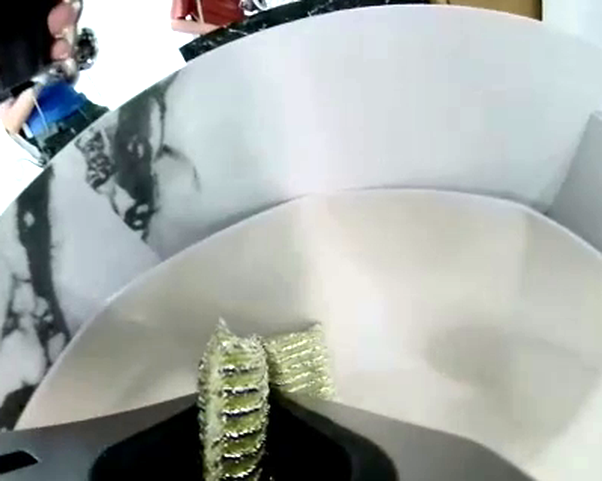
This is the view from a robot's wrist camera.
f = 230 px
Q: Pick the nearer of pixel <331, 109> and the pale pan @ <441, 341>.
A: Pixel <331, 109> and the pale pan @ <441, 341> differ in depth, and the closer of them is pixel <331, 109>.
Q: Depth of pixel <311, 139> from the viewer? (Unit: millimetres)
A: Pixel <311, 139> is at a depth of 110 mm.
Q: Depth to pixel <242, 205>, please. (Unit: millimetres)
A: The camera is separated from pixel <242, 205> by 133 mm.
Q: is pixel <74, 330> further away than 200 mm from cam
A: nope
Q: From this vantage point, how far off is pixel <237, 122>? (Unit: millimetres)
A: Seen from the camera, pixel <237, 122> lies at a depth of 99 mm.
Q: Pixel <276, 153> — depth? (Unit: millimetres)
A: Seen from the camera, pixel <276, 153> lies at a depth of 113 mm.
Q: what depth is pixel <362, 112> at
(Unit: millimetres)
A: Pixel <362, 112> appears at a camera distance of 102 mm.
